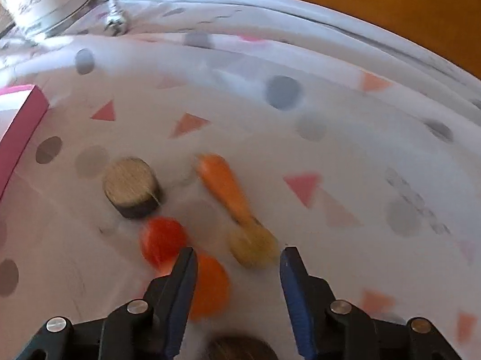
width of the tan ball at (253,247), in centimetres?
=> around 2.7 centimetres
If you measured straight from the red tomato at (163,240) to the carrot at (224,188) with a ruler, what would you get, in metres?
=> around 0.051 metres
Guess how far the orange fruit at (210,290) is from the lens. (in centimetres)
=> around 13.1 centimetres
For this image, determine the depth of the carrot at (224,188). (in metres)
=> around 0.178 metres
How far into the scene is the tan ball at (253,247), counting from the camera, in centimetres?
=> around 15.2 centimetres
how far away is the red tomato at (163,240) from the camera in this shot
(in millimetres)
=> around 154 millimetres
